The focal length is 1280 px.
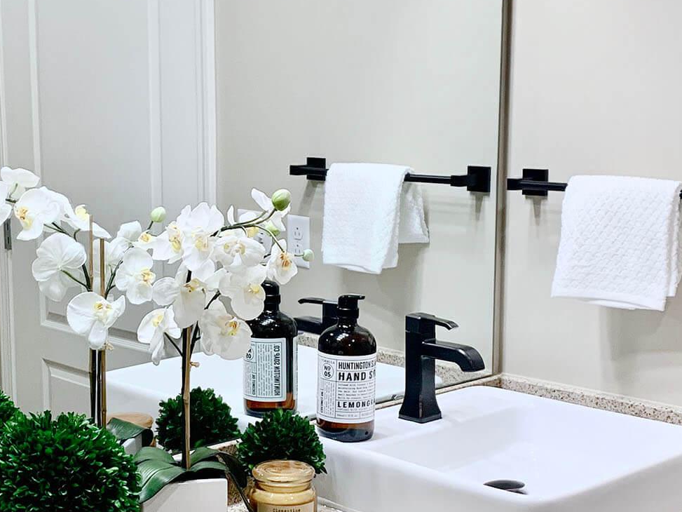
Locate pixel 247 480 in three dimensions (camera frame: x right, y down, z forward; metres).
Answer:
(-0.14, 0.32, 1.82)

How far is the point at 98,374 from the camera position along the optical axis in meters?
1.76

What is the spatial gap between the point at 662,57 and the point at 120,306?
99 cm

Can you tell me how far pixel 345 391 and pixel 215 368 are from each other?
0.67 feet

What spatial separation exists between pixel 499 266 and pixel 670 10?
54 cm

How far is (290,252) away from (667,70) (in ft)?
2.19

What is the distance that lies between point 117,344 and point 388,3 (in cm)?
80

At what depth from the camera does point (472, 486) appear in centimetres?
175

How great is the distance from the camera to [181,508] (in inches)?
65.8

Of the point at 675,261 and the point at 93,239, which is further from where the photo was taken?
the point at 675,261

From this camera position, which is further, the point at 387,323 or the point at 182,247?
the point at 387,323

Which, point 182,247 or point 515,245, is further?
point 515,245

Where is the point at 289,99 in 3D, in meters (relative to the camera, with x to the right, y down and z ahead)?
(-0.08, -0.24, 2.03)

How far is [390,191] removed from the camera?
7.22 feet

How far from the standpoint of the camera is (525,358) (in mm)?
2375

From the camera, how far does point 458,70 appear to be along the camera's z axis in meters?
2.27

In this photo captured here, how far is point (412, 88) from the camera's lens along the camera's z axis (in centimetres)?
222

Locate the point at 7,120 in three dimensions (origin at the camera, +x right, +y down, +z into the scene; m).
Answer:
(-0.43, -0.17, 1.62)

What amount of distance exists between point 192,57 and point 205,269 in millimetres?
334

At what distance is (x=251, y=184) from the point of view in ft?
6.40

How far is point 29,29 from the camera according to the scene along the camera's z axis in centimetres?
163
